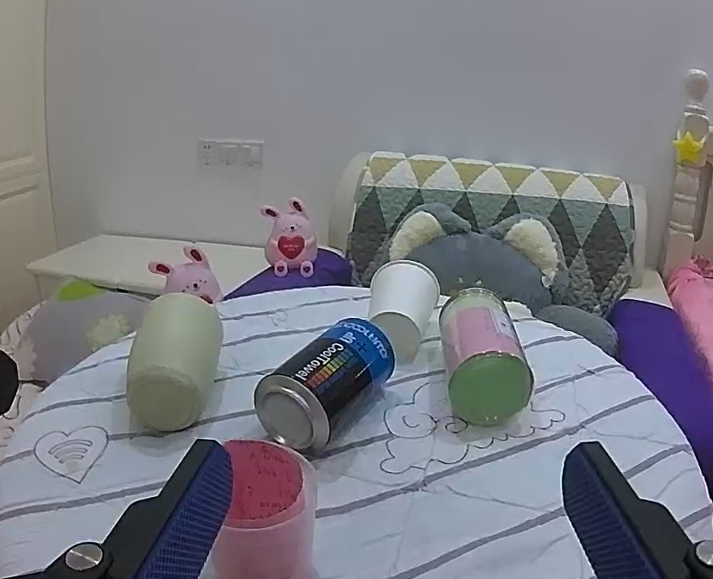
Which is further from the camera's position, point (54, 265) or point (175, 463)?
point (54, 265)

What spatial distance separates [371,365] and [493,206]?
0.852 meters

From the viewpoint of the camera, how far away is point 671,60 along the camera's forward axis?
40.70 inches

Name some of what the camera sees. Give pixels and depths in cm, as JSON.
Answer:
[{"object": "dark blue can", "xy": [324, 380], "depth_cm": 36.1}, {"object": "pink translucent cup", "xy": [266, 518], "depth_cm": 22.9}, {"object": "green lid", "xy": [486, 365], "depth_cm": 37.7}, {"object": "pale green cup", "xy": [175, 359], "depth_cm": 38.2}, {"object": "white paper cup", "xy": [402, 298], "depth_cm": 50.2}]

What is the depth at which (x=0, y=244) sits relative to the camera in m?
1.734

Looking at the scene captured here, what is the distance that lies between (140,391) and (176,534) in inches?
12.27

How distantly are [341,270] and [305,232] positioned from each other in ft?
0.436

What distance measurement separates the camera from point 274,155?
152.3cm

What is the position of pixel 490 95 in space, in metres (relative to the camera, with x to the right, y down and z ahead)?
(0.328, -0.488, 1.243)

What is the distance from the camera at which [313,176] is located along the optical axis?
1.499 metres

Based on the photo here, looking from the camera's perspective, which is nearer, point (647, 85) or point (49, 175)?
point (647, 85)

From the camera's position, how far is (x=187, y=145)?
1.617 m

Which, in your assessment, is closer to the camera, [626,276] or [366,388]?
[366,388]

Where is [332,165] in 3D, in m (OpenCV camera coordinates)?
(-0.070, -0.346, 1.466)

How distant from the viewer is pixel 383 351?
420 millimetres

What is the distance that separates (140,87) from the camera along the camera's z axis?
1.602 meters

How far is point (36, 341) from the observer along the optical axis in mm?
1225

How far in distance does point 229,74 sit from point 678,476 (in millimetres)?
1525
